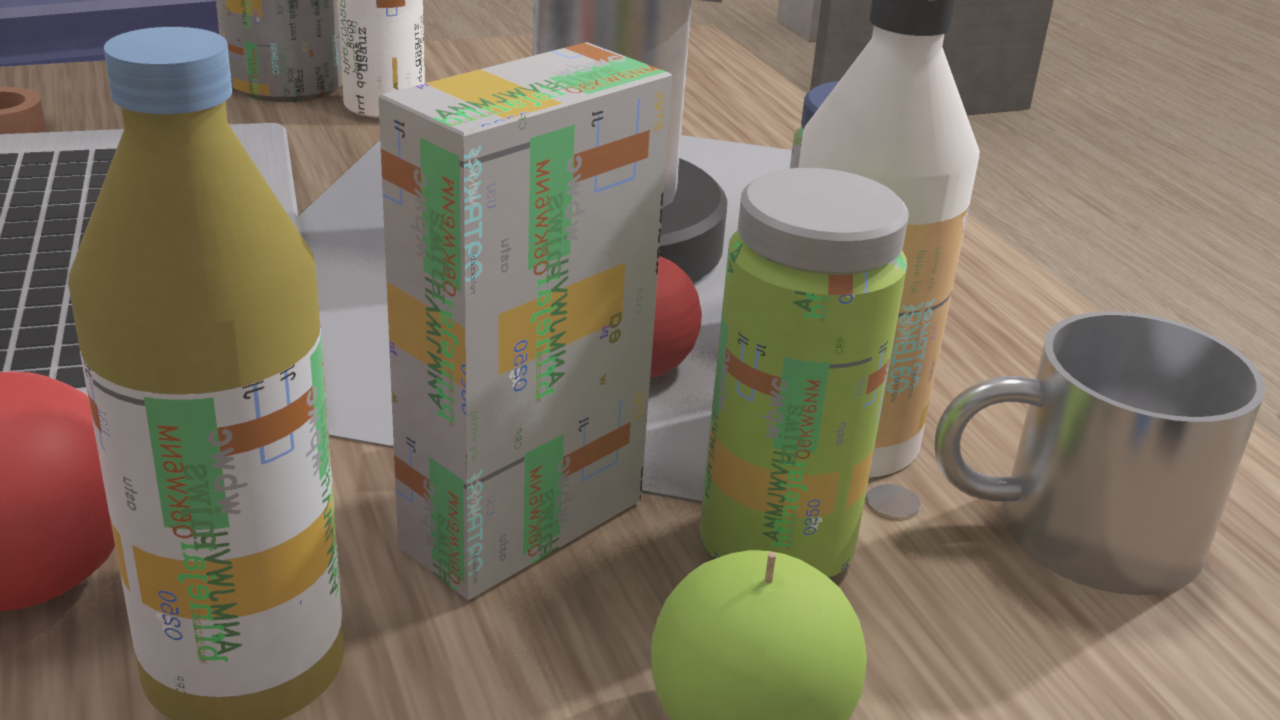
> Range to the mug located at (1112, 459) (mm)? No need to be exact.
The mug located at (1112, 459) lies at roughly 481mm from the camera.
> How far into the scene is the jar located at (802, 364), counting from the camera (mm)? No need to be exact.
Seen from the camera, the jar located at (802, 364) lies at a depth of 440mm.
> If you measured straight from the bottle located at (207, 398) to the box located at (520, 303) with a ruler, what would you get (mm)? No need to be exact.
As the crow flies, the bottle located at (207, 398) to the box located at (520, 303) is 112mm.
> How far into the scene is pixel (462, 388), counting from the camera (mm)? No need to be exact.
The scene depth at pixel (462, 388) is 434mm.
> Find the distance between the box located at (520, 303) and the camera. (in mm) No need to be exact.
The box located at (520, 303) has a depth from the camera of 435mm.
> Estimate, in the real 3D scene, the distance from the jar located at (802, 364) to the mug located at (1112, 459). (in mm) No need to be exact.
The distance separating the jar located at (802, 364) and the mug located at (1112, 459) is roughly 129mm.
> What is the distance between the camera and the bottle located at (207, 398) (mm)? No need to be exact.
The bottle located at (207, 398) has a depth from the camera of 360mm.
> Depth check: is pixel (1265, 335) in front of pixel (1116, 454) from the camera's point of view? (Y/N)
N
